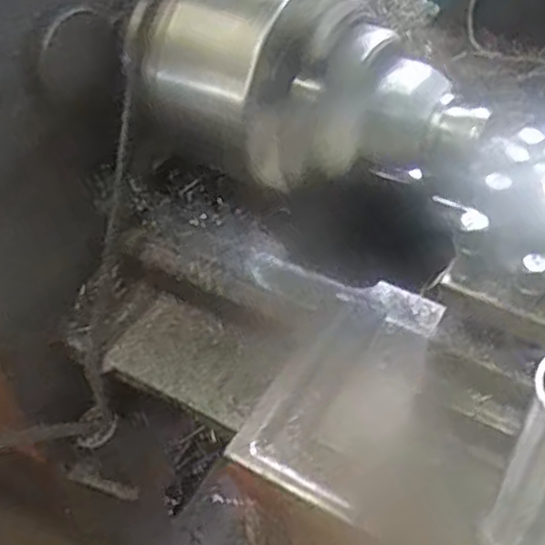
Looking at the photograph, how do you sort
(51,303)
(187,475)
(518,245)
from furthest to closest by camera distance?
(187,475) → (51,303) → (518,245)

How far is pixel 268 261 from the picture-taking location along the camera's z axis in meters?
0.748

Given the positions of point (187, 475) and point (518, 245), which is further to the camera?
point (187, 475)

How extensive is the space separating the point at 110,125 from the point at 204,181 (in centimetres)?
23.8

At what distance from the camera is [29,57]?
0.617 m

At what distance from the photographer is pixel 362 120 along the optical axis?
2.038 feet

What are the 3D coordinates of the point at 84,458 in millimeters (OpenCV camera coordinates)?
(-236, 233, 926)

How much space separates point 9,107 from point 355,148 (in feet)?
0.997

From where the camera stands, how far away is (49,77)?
25.23 inches

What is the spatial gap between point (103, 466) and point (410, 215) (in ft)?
1.782

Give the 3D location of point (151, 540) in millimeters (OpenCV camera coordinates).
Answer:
(-215, 479, 1320)

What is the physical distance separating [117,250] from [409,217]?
0.457 metres

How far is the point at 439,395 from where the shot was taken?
52.7 centimetres

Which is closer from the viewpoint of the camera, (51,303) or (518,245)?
(518,245)

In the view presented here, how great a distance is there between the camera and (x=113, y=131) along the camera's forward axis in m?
0.713

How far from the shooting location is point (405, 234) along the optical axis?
3.520 ft

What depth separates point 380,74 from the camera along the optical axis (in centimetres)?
62.1

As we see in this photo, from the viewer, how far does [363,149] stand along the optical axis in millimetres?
637

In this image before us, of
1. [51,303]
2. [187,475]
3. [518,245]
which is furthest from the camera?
[187,475]

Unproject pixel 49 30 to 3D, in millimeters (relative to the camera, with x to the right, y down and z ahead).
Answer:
(-194, -212, 623)

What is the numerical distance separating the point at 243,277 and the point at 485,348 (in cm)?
28.6

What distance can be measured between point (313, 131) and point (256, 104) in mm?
57
